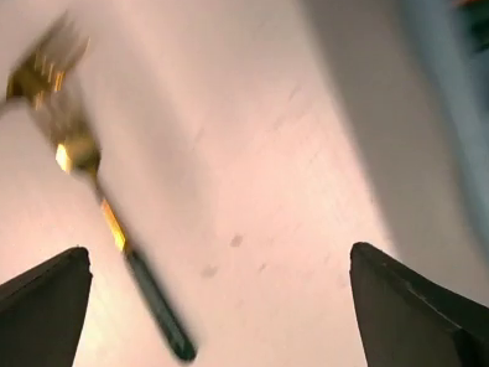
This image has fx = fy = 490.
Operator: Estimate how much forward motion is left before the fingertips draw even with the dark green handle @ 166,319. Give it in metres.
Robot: 0.056 m
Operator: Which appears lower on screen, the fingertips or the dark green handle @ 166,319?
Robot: The dark green handle @ 166,319
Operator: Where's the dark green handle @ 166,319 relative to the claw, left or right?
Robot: Left
